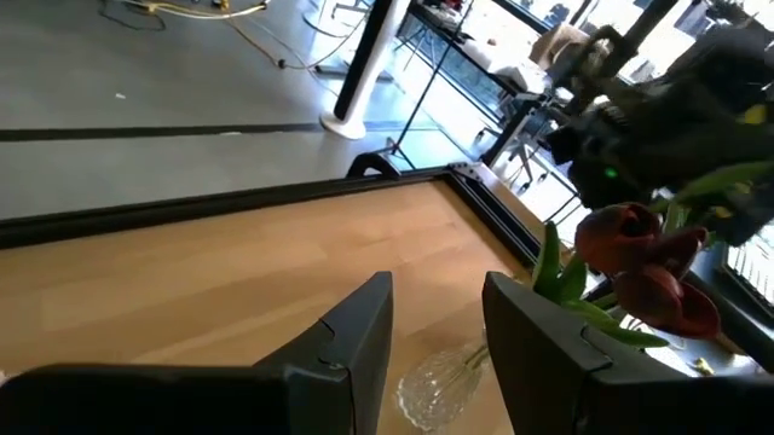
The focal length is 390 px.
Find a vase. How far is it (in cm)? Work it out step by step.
Pixel: (439, 386)
Edge pixels: (429, 358), (465, 405)
Size in pixels = √((465 − 429)² + (405 − 358)²) = 59 px
True size ≈ 6.5 cm
Depth = focal length × true size / size in pixels = 390 × 6.5 / 59 = 43.0 cm
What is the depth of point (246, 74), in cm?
249.1
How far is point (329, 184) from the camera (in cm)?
60.0
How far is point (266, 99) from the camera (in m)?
2.383
